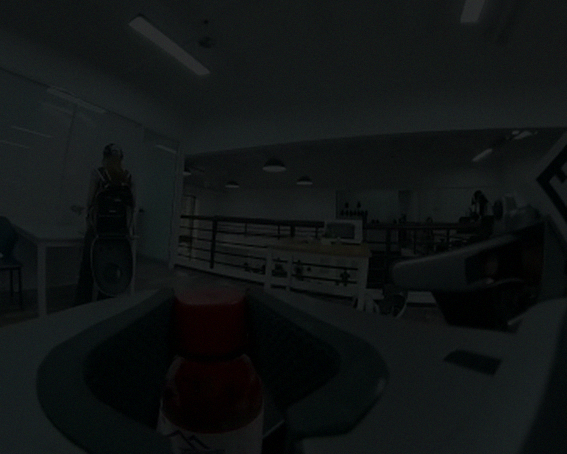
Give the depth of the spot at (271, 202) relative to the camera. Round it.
Estimated at 553 centimetres.
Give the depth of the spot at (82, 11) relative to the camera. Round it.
142 centimetres or so.
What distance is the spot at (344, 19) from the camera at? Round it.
260 centimetres from the camera.
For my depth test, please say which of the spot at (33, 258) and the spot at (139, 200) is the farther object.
Farther: the spot at (139, 200)
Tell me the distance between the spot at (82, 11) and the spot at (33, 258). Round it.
approx 322 centimetres
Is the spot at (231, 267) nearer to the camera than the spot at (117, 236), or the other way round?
The closer one is the spot at (117, 236).
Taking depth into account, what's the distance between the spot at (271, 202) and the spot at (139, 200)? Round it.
Somewhere around 293 centimetres.
